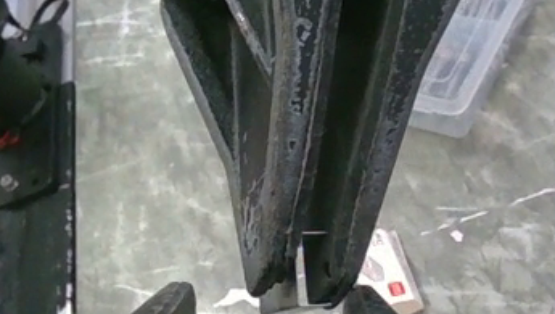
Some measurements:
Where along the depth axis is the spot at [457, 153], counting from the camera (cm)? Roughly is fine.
It's about 44cm away.
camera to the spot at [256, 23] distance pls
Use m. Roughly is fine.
Its depth is about 0.13m.
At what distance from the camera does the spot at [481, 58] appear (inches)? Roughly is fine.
Somewhere near 17in.
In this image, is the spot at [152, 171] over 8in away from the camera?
Yes
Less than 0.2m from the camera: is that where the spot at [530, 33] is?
No
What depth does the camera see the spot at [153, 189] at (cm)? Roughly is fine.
It's roughly 51cm from the lens.
